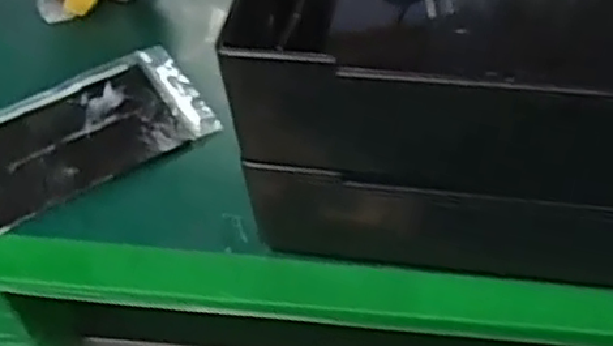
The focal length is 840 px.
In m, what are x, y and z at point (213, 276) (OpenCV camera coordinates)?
(-0.038, 0.043, 0.347)

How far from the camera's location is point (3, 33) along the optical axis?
17.91 inches

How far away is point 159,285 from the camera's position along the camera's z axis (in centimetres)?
35.1

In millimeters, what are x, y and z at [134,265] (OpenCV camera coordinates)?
(-71, 39, 353)

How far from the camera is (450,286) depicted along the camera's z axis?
334 mm

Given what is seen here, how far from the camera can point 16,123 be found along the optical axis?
0.408 meters

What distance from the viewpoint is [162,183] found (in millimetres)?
384

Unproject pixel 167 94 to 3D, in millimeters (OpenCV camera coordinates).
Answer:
(-66, -37, 411)

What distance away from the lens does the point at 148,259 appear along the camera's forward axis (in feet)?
1.154

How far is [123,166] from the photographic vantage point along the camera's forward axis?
38.9cm

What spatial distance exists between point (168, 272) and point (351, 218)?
0.483 feet

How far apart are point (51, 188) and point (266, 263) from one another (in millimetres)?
110

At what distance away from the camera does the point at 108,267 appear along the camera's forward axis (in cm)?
35.3

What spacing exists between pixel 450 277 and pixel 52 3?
260mm

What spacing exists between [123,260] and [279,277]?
6.7cm

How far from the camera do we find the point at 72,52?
450 millimetres

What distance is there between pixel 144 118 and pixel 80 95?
0.036m

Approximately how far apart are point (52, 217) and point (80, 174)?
0.024 meters
